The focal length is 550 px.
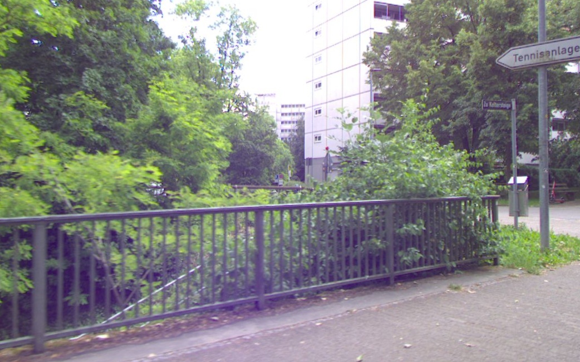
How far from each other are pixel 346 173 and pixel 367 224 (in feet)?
5.22

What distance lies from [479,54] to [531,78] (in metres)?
3.70

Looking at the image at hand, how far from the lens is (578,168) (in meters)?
49.1

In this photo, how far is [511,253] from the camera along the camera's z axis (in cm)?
855

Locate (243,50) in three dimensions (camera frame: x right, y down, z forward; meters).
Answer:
(-3.76, -10.12, 44.15)

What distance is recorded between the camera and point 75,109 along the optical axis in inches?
519

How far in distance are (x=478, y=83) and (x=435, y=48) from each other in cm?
700

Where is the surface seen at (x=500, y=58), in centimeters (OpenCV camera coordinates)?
(362, -206, 979)

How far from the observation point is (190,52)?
133 feet

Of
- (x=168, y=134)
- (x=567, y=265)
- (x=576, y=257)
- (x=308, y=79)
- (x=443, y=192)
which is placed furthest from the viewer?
(x=308, y=79)

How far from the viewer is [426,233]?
23.5 ft

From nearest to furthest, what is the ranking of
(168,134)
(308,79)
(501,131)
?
(168,134), (501,131), (308,79)

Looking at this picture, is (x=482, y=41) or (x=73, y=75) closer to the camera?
(x=73, y=75)

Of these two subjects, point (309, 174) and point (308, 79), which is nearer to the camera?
point (309, 174)

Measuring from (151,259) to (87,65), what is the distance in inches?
209

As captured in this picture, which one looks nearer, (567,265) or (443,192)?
(443,192)

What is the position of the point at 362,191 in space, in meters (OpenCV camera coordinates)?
(0.95, 0.12, 7.44)

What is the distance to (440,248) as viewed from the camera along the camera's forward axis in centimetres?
749

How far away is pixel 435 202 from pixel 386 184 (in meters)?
0.83

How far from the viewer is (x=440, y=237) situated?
7.49 metres

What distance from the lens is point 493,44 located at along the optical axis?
31.7 m

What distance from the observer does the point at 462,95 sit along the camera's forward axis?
108ft

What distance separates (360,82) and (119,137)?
37.1 metres
